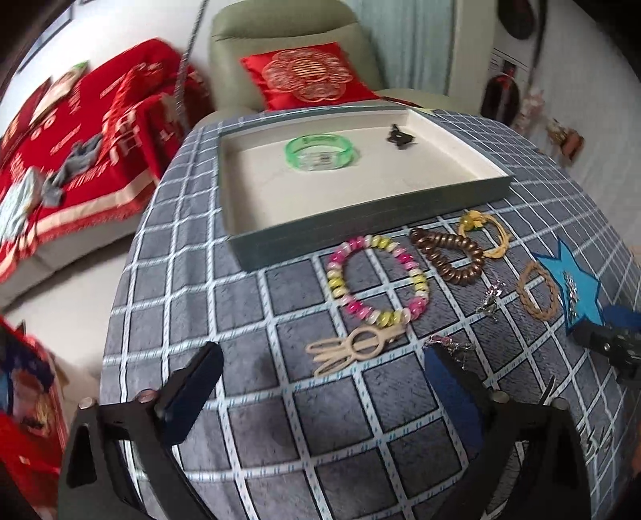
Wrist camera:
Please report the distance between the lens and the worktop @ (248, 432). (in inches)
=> 4.3 in
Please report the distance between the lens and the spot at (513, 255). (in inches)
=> 6.8 in
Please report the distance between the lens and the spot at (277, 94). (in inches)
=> 25.8 in
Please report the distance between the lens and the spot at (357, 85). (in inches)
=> 27.9 in
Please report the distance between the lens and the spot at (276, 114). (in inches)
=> 14.9 in
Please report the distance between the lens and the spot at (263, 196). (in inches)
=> 8.5 in
